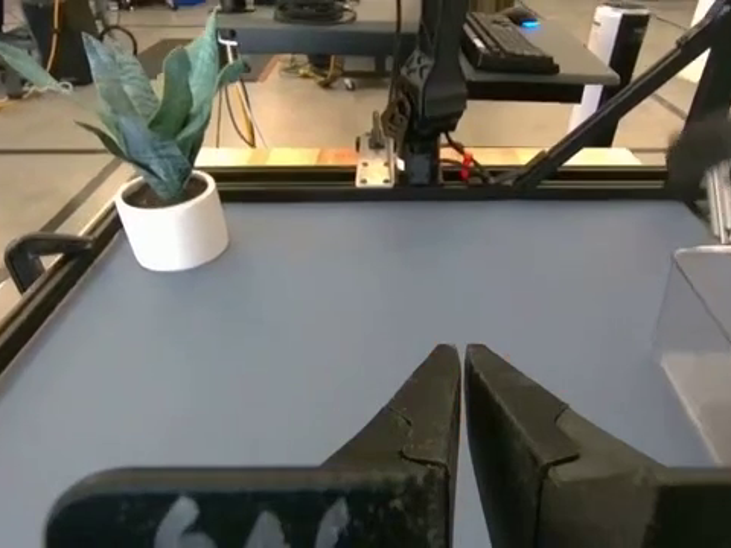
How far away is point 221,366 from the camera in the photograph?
1.401 ft

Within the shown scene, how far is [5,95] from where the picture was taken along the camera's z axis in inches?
147.62

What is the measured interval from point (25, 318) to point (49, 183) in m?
2.585

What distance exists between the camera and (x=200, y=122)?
48.4 centimetres

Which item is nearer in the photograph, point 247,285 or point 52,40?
point 247,285

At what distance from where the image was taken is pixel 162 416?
0.388 metres

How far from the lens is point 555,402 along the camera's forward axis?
0.073 meters

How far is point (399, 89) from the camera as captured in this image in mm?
590

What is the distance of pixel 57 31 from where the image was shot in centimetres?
369.4

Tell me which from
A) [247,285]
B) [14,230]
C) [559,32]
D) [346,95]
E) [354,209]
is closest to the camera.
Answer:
[247,285]

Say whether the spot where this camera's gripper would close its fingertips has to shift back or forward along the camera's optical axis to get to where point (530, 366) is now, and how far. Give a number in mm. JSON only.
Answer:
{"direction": "forward", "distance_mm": 299}

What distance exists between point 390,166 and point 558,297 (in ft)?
0.961

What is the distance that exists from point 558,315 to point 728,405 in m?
0.161

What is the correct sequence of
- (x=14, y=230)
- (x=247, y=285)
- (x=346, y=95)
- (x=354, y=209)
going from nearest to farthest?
1. (x=247, y=285)
2. (x=354, y=209)
3. (x=14, y=230)
4. (x=346, y=95)

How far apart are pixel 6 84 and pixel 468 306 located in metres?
4.449

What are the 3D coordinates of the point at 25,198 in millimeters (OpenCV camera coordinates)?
(-1616, -359, 2524)

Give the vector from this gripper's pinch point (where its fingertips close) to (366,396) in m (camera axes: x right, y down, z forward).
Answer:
(-0.020, 0.077, 0.284)

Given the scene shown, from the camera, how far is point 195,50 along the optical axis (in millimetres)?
488

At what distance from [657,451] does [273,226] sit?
457 millimetres

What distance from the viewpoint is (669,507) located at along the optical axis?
0.109 ft

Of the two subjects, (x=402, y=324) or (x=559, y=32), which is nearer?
(x=402, y=324)

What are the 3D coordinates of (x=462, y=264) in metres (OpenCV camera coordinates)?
(0.106, -0.011, 0.530)

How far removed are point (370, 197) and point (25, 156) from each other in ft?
9.898

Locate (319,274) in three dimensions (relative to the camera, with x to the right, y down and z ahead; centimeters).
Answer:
(-4.7, 0.1, 52.5)

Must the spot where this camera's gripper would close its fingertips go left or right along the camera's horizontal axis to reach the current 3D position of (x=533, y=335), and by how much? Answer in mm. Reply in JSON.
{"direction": "right", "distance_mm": 132}

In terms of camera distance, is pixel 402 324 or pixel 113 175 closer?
pixel 402 324

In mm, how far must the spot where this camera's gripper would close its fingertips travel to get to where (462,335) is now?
341
